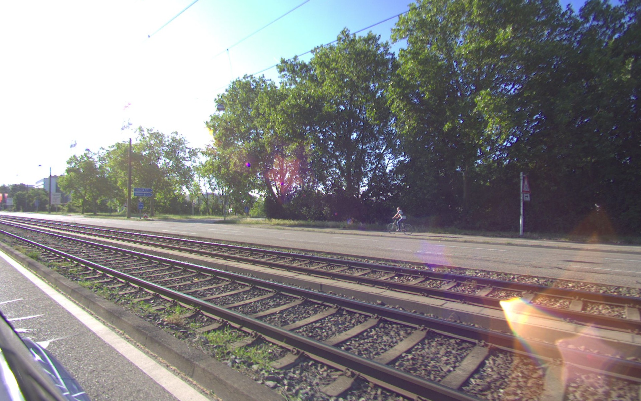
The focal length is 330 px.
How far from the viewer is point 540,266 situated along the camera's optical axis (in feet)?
29.6

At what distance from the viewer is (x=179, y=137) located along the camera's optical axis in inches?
2161

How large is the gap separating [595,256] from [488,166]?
9151 millimetres

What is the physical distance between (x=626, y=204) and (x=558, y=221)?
3219mm

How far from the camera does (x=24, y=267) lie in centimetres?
815

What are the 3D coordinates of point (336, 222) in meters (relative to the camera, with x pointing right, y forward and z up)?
(2.14, 33.51, -2.23)

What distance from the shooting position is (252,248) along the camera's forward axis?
1242 cm

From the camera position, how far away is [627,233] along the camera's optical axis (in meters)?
17.7

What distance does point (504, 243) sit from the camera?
1642 cm

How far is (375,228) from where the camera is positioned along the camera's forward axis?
2484 centimetres

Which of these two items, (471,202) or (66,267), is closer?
(66,267)

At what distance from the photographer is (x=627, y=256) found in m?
12.4

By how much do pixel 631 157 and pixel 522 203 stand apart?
5784 millimetres

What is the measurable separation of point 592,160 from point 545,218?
4160mm

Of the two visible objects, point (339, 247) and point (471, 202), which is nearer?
point (339, 247)

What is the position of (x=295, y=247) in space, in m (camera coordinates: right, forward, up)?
(-0.76, 12.93, -1.83)

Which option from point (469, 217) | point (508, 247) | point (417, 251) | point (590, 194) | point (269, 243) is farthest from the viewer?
point (469, 217)

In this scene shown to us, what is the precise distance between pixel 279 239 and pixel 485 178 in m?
15.8

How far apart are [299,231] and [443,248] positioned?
13367mm

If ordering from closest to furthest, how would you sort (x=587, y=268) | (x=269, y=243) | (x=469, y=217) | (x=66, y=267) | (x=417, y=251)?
(x=66, y=267), (x=587, y=268), (x=417, y=251), (x=269, y=243), (x=469, y=217)

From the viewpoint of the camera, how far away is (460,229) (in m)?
24.0

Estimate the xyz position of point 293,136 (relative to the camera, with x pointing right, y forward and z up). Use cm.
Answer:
(-211, 3199, 583)

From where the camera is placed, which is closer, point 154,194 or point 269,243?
point 269,243
